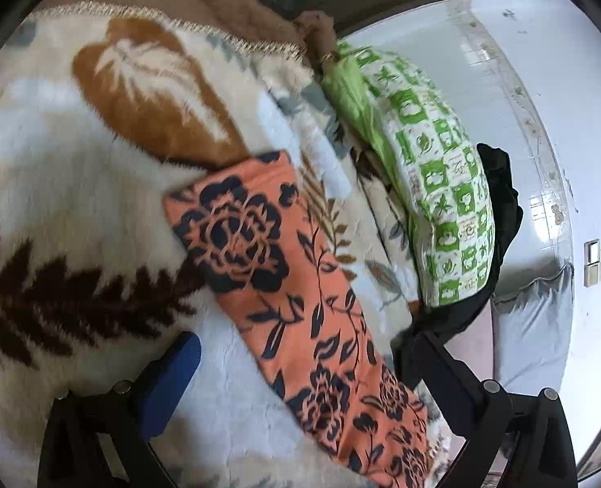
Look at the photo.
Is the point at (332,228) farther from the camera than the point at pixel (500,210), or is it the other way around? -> the point at pixel (500,210)
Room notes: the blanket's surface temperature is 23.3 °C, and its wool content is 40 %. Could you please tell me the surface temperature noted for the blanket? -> 23.3 °C
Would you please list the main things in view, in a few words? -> Floral cloth, patterned blanket, pillows, black fabric, wall switch, gripper fingers
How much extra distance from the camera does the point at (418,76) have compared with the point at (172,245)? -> approx. 16.1 cm
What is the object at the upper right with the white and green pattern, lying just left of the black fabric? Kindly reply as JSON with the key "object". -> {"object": "pillow"}
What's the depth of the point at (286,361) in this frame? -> approx. 12.7 cm
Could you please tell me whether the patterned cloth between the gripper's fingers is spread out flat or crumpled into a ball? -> Spread out flat
